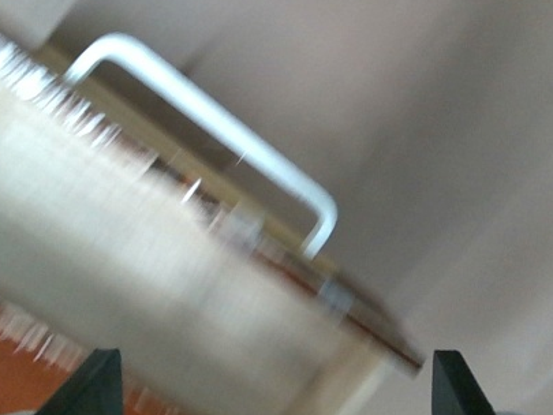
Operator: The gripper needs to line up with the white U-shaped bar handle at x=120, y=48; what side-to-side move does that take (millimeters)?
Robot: 93 millimeters to the left.
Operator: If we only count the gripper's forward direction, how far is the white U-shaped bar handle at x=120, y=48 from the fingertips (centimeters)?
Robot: The white U-shaped bar handle at x=120, y=48: 13.2 centimeters.
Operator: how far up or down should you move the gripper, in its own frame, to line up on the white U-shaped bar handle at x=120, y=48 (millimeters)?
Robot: It's 113 millimeters up.
